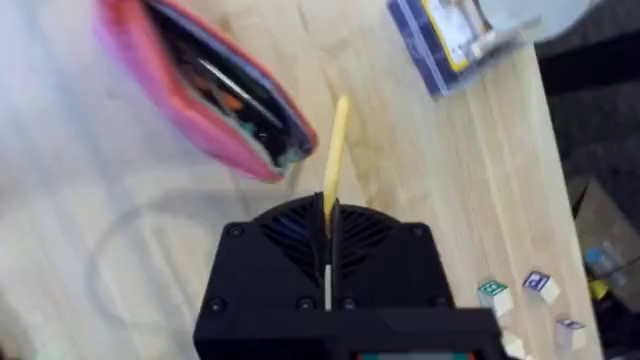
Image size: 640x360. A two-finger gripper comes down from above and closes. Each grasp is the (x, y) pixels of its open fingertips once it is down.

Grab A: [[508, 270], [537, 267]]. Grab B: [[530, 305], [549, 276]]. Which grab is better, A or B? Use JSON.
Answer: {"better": "B", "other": "finger_hits_object"}

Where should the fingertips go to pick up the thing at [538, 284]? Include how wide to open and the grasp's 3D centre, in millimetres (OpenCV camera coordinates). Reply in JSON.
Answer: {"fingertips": [[528, 262], [541, 306]], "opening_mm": 73, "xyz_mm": [305, 160, 530]}

